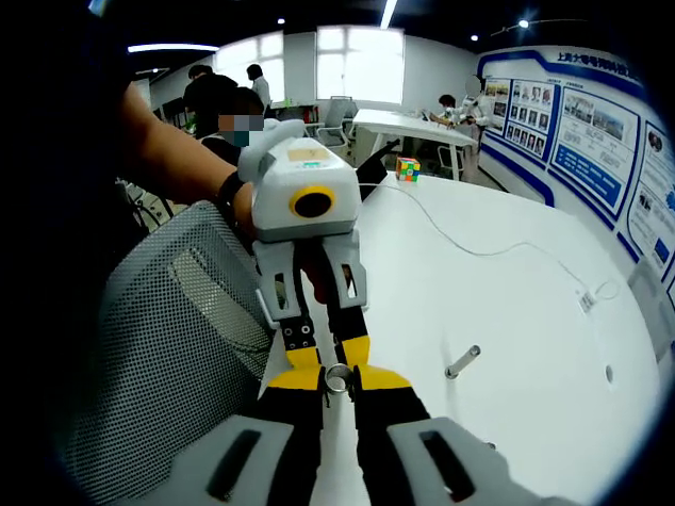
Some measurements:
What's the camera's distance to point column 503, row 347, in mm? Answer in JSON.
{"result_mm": 214}

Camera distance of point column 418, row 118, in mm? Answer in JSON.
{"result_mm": 2587}

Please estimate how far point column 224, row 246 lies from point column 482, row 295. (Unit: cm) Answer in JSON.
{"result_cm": 35.2}

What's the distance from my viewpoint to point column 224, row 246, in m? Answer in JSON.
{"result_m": 0.216}

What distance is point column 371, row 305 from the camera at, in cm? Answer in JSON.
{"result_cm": 27.8}

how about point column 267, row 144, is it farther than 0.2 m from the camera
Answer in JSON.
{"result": false}

